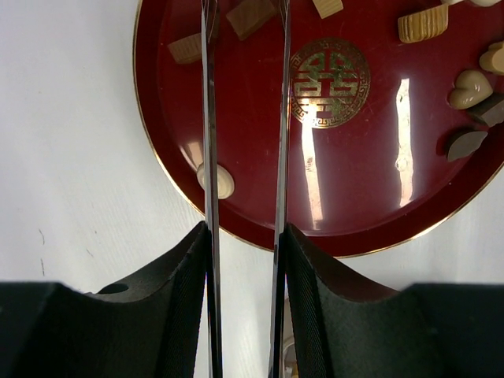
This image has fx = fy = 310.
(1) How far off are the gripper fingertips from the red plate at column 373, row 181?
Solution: It measures 171 millimeters.
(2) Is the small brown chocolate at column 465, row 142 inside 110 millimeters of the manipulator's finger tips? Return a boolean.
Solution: False
